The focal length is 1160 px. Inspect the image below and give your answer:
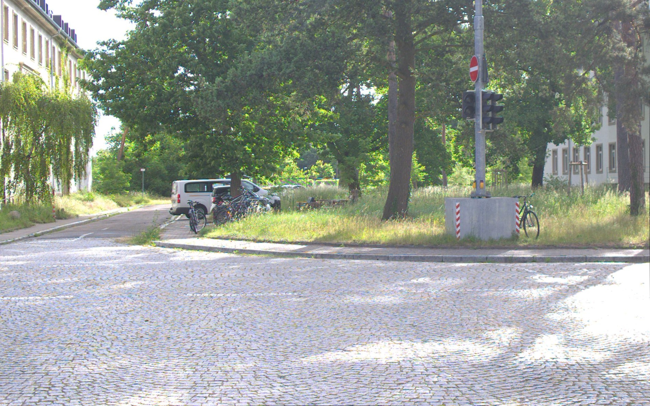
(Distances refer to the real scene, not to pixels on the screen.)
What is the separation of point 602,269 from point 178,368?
12.2 m

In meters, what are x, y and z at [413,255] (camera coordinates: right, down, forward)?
(1.90, 1.19, 24.42)

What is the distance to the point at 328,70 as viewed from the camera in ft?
97.4

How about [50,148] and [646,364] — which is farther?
[50,148]

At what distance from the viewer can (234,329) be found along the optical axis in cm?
1211

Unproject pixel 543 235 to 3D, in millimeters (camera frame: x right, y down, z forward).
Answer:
(5199, 850, 27280)

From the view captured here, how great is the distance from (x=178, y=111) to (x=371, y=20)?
48.3 ft

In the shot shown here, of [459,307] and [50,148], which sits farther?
[50,148]

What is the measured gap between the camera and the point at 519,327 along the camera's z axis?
1233 centimetres

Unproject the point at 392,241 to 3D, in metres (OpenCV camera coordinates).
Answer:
(1.60, 0.96, 26.59)

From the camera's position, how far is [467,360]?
32.8 feet

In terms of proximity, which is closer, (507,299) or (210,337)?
(210,337)

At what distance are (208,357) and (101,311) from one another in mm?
3930

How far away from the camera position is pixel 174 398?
822cm

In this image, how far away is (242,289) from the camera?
1670cm

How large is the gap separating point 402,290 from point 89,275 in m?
5.70

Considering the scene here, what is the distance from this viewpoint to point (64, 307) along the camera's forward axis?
14433 mm

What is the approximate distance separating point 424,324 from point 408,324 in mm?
181

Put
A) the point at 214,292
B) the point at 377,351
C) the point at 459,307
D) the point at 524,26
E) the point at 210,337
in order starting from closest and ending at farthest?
1. the point at 377,351
2. the point at 210,337
3. the point at 459,307
4. the point at 214,292
5. the point at 524,26

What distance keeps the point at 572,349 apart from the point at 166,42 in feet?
111

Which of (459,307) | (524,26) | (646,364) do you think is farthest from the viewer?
(524,26)

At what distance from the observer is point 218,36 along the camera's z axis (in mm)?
42293

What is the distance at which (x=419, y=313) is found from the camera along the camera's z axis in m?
13.6
